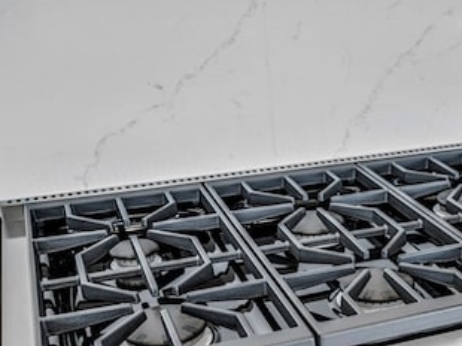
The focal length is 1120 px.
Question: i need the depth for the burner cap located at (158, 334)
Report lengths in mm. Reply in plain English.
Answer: In camera coordinates, the burner cap located at (158, 334) has a depth of 1255 millimeters.

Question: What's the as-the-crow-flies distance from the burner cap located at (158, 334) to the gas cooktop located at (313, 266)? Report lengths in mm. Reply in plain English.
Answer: The direct distance between the burner cap located at (158, 334) and the gas cooktop located at (313, 266) works out to 249 millimeters.

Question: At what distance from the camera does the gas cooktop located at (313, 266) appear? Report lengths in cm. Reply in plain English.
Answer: The distance from the camera to the gas cooktop located at (313, 266) is 142.2 centimeters.

